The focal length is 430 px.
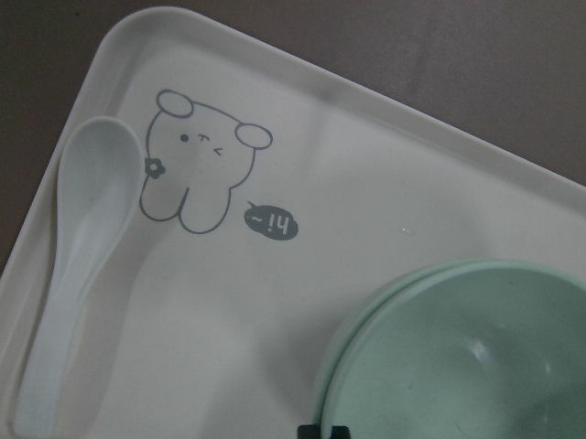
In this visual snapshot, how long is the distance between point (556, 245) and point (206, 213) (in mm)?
200

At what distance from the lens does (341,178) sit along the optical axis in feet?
0.737

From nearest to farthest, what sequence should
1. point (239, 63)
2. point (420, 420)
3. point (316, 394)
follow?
point (316, 394), point (420, 420), point (239, 63)

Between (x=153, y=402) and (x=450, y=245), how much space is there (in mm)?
173

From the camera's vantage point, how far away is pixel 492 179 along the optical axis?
0.240m

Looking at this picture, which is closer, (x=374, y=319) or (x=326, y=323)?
(x=374, y=319)

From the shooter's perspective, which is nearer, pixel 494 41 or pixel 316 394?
pixel 316 394

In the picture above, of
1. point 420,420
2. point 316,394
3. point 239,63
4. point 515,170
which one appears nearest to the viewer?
point 316,394

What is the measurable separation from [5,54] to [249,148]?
12.2 centimetres

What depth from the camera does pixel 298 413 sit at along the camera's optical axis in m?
0.217

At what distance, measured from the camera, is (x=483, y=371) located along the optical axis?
20.0 cm

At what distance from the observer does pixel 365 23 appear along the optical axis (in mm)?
232

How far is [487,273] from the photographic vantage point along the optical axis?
7.02 inches

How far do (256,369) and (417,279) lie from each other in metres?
0.092

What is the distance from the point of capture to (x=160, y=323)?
0.206 metres

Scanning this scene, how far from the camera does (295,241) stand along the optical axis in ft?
0.719

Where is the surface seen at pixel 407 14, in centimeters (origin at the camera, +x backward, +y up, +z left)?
(-23.6, 11.6, -6.4)

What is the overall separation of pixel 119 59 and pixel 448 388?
0.718 ft

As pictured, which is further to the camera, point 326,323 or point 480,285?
point 326,323

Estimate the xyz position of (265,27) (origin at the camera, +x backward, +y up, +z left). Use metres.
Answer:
(-0.221, 0.101, 0.015)

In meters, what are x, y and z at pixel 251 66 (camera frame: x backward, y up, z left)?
(-0.217, 0.079, 0.021)

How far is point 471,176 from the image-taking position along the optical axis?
238 mm

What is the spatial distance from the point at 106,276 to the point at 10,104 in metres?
0.092
